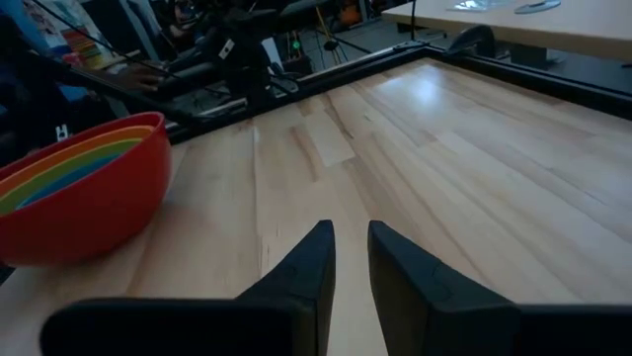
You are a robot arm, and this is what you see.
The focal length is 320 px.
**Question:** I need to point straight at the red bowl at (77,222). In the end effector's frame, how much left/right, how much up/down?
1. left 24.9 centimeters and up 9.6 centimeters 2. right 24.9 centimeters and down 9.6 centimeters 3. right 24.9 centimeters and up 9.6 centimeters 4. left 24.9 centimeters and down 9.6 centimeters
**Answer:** 4

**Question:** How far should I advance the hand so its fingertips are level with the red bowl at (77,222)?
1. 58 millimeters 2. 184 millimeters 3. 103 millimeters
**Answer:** 2

